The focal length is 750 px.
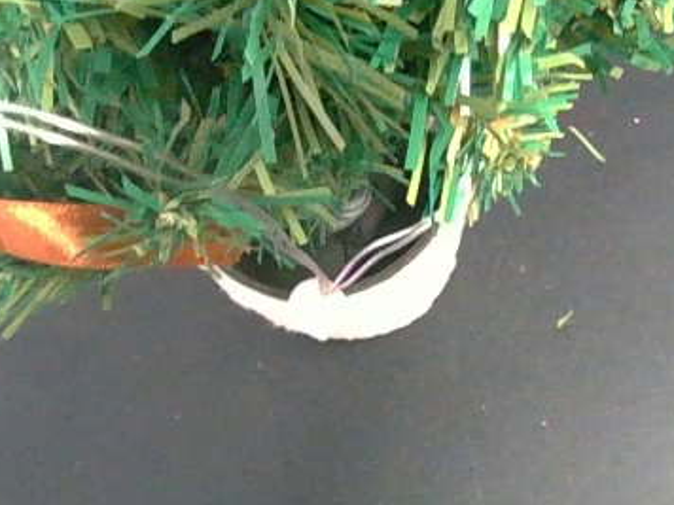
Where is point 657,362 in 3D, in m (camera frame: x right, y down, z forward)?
(0.125, 0.043, 0.276)

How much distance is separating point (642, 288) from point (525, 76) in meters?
0.203

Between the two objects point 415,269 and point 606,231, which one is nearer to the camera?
point 415,269

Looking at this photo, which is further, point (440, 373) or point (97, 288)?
point (97, 288)

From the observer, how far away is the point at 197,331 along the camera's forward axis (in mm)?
323

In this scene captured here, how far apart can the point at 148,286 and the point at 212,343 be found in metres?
0.042

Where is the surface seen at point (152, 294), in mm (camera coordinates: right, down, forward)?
(-79, 19, 334)

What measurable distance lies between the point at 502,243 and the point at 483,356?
50mm

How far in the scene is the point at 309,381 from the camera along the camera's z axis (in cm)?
30.3

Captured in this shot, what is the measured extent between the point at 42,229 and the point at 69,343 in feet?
0.676

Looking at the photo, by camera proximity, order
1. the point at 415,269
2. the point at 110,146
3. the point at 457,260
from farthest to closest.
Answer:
the point at 457,260, the point at 415,269, the point at 110,146

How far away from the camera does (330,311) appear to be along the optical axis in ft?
0.812

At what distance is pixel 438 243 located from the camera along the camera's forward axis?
0.254m

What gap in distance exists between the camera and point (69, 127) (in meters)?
0.115

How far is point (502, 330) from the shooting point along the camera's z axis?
0.294 m

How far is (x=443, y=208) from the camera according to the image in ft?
0.414

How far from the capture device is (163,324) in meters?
0.327

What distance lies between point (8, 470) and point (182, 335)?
8.8 centimetres

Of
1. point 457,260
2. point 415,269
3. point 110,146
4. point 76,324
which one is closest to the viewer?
point 110,146

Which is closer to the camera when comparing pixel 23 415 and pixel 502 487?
pixel 502 487

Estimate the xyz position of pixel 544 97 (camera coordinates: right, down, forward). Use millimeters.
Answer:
(35, -26, 123)

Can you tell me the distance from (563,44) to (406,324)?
18.5 centimetres

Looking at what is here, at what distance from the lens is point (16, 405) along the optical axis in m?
0.327
